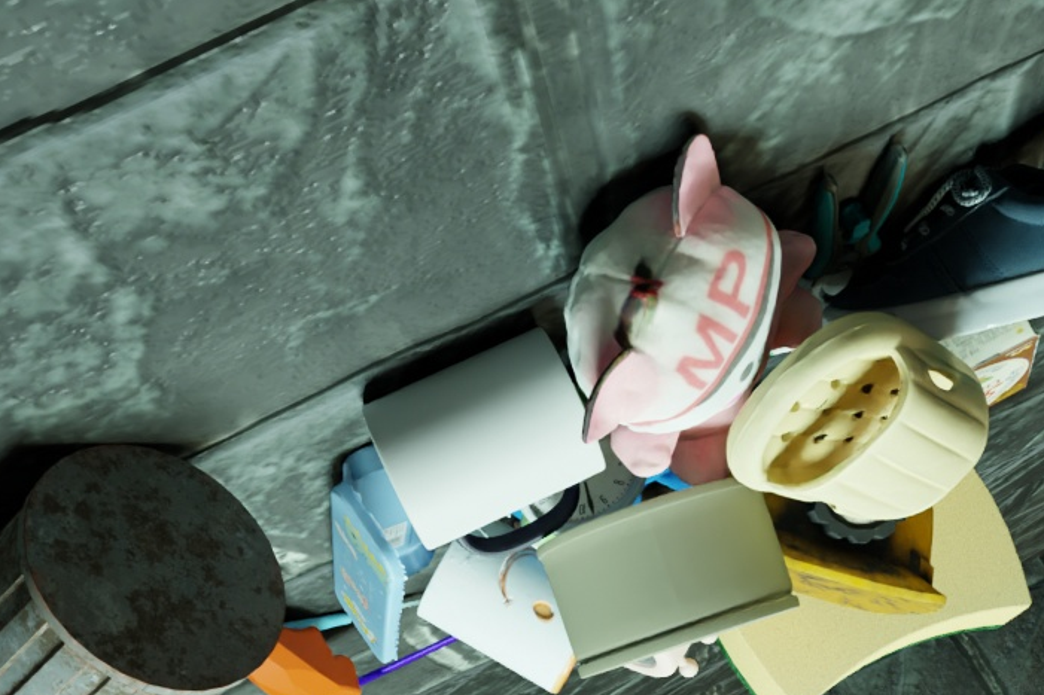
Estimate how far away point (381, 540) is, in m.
0.772
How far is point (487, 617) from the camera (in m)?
0.849
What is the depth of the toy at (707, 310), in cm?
65.4
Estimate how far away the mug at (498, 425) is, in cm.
68.8
